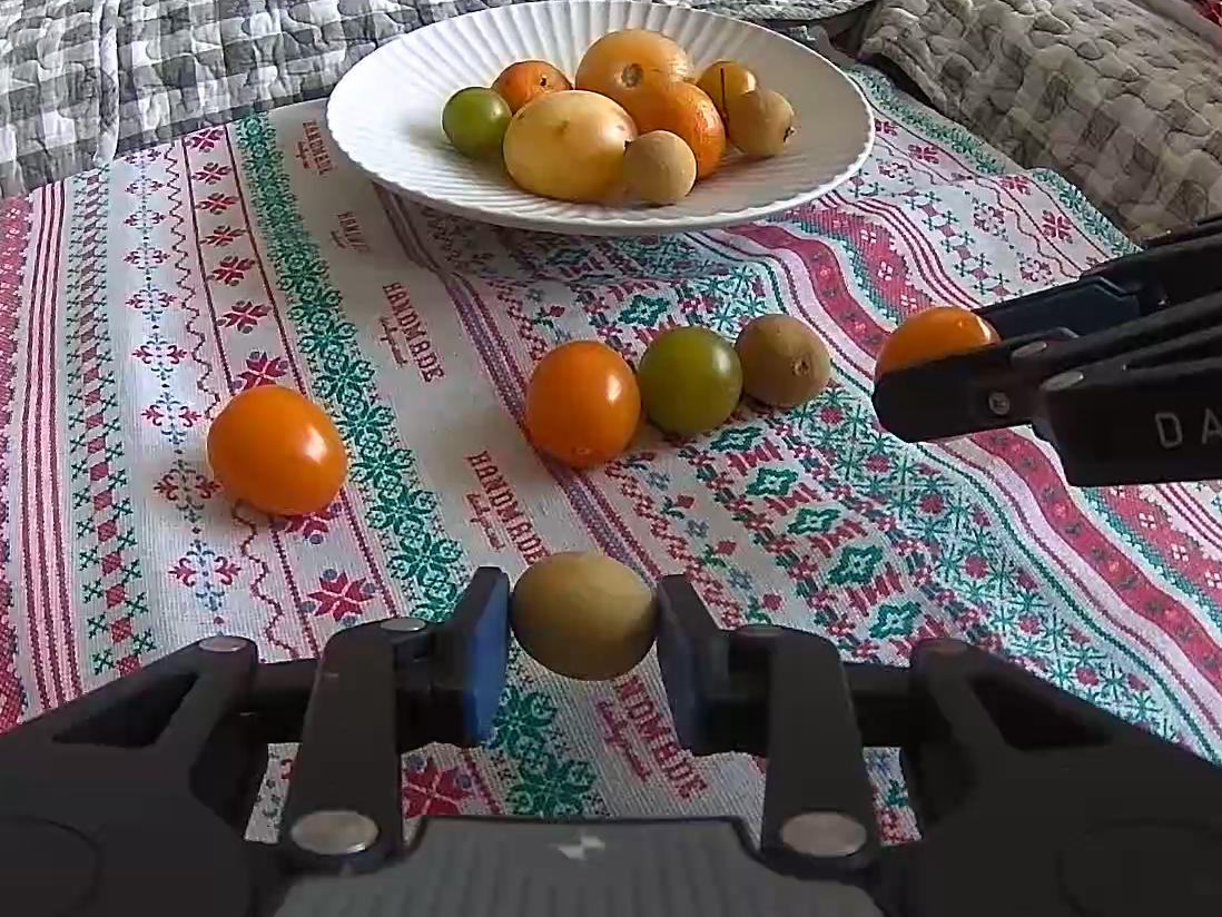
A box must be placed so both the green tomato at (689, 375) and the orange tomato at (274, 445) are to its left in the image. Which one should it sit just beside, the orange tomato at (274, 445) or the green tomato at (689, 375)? The green tomato
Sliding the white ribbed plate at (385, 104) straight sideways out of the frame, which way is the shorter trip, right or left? Left
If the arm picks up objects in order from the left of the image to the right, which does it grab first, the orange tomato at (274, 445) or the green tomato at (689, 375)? The orange tomato
